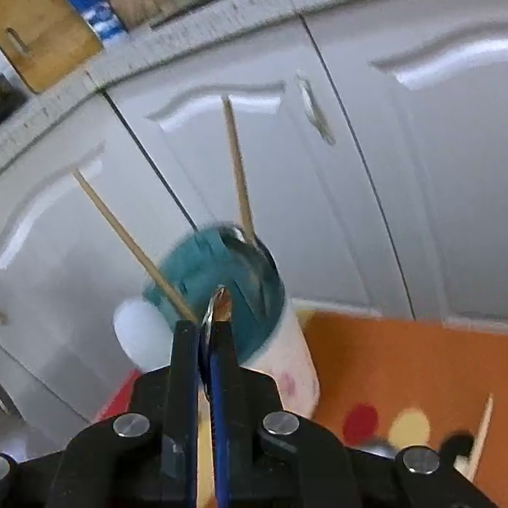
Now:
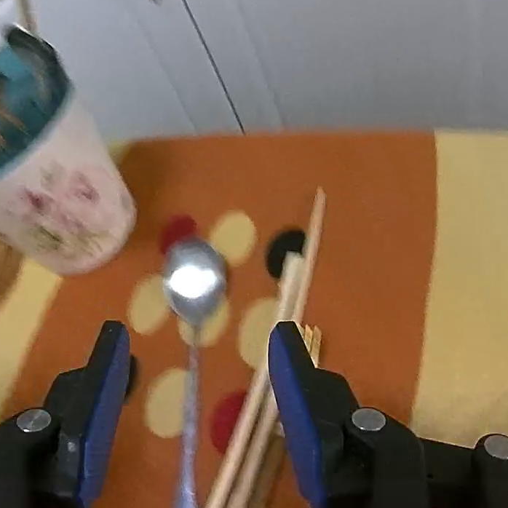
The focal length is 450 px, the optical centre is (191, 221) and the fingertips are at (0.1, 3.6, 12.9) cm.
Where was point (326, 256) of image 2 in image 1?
[488, 461]
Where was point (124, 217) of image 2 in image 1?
[312, 400]
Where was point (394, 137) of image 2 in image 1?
out of view
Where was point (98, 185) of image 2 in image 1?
[297, 377]
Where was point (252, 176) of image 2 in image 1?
[428, 371]
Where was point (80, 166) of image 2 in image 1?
[286, 365]
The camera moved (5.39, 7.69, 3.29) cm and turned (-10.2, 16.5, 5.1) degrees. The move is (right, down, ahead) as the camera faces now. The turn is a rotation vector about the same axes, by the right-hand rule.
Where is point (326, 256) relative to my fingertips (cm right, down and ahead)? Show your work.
Same point in image 1: (488, 461)
Lens distortion: too large to triangulate
Depth ≈ 25.5 cm
Right of the camera ≈ 7.9 cm
Down from the camera ≈ 2.0 cm
From the fingertips = (right, down, depth) − fingertips = (7.9, 2.0, 25.5) − (0.1, 3.6, 12.9) = (7.8, -1.6, 12.6) cm
Would the fingertips close on that exact spot? no
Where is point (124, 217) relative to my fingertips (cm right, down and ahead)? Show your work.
Same point in image 1: (312, 400)
Lens distortion: too large to triangulate
Depth ≈ 32.8 cm
Right of the camera = (x − centre x) × depth ÷ focal length = (124 − 191) × 32.8 ÷ 450 = -4.9 cm
Down from the camera = (y − centre y) × depth ÷ focal length = (217 − 221) × 32.8 ÷ 450 = -0.3 cm
From the fingertips = (right, down, depth) − fingertips = (-4.9, -0.3, 32.8) − (0.1, 3.6, 12.9) = (-5.0, -3.9, 19.9) cm
Would the fingertips close on that exact spot? no
